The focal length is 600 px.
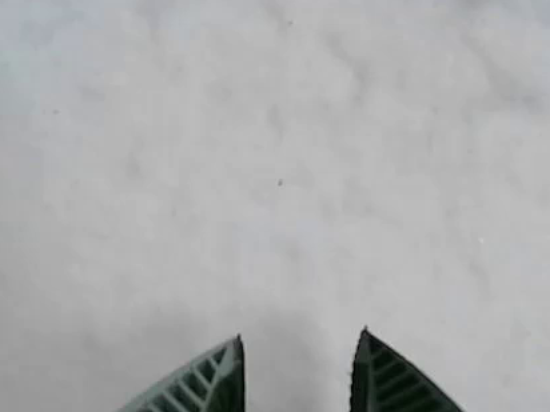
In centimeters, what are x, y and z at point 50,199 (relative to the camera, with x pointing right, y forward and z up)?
(-7.1, 19.0, 0.2)

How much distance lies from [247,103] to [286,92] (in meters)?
0.01

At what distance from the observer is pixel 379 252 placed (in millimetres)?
177

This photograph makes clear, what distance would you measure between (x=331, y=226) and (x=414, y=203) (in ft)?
0.08

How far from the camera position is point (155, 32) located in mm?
198

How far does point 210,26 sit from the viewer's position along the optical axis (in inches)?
7.73

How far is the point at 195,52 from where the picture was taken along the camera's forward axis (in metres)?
0.20

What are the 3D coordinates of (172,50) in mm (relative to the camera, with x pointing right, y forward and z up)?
(-33, 196, 50)

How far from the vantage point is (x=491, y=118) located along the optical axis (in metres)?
0.18

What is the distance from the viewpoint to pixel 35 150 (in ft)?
0.64

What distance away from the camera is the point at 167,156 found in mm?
190

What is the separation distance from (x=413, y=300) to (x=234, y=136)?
0.07m

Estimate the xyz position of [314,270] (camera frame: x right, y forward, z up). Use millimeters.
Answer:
(12, 179, -19)

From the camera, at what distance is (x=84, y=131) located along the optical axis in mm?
195

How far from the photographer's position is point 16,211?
19.0 centimetres

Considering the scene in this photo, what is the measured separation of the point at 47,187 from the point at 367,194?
0.10 meters

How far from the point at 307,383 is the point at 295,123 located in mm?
78

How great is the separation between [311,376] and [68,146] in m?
0.10
